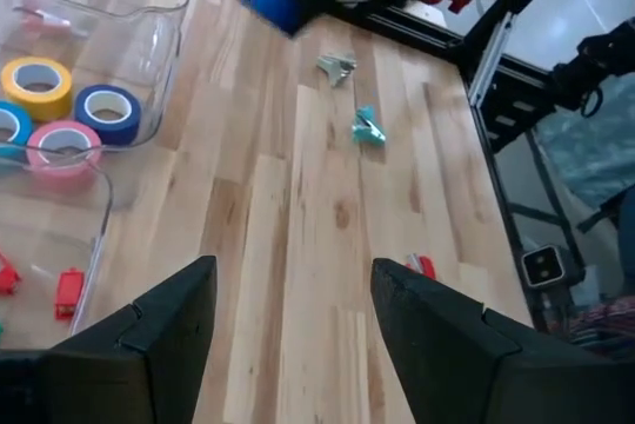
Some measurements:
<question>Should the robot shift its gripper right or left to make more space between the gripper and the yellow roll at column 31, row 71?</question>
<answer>right</answer>
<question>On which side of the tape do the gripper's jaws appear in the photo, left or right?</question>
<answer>right</answer>
